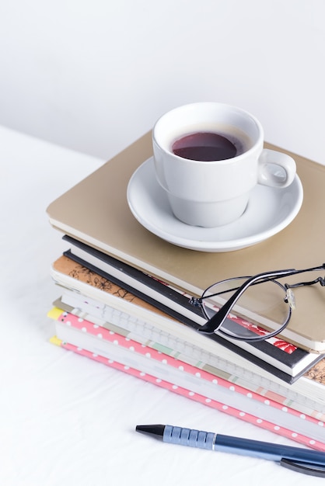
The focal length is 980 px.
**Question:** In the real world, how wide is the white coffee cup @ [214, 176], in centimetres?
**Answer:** 8.7 centimetres

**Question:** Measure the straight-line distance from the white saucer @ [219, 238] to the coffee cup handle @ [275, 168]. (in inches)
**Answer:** 2.5 inches

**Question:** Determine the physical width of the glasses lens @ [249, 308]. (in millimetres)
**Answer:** 42 millimetres

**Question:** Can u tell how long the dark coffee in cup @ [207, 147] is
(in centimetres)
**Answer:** 5.3 centimetres

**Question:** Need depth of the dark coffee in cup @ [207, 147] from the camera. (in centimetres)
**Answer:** 70.2 centimetres

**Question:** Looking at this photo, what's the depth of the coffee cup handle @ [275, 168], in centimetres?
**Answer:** 69.8 centimetres

